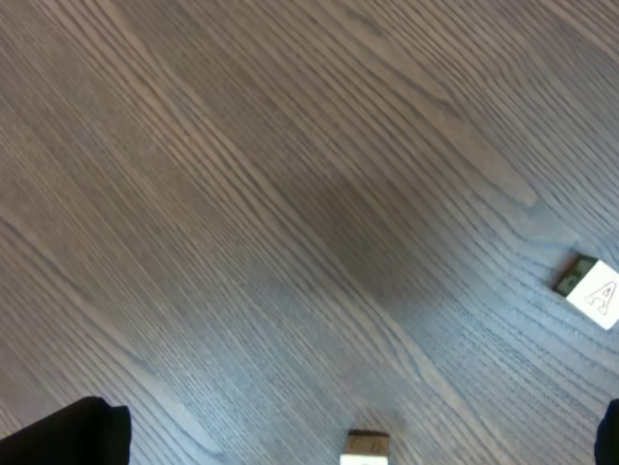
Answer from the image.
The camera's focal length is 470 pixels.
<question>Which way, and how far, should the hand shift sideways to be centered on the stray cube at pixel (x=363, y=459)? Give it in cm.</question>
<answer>My estimate is 1.3 cm to the right.</answer>
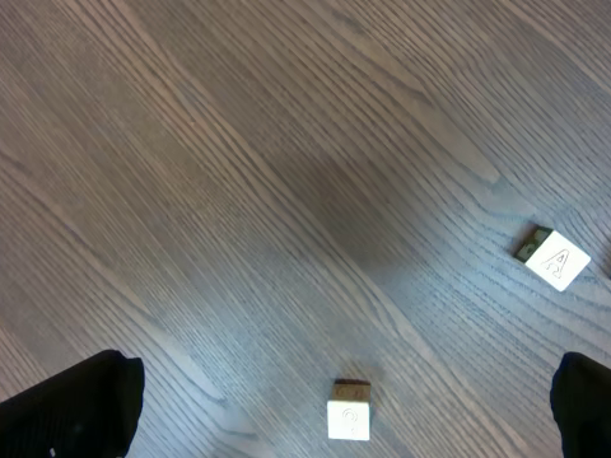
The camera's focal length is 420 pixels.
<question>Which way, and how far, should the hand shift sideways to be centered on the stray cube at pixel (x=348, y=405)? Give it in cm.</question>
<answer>My estimate is 1.3 cm to the right.</answer>
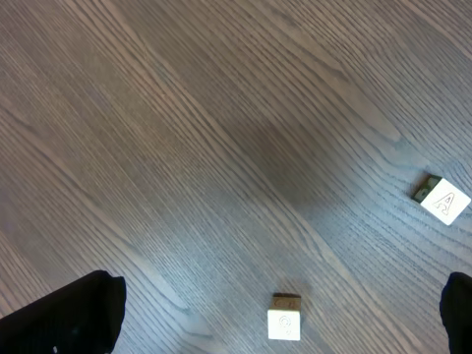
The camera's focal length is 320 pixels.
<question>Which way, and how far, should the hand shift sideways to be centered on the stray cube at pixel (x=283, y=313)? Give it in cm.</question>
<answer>My estimate is 1.3 cm to the right.</answer>
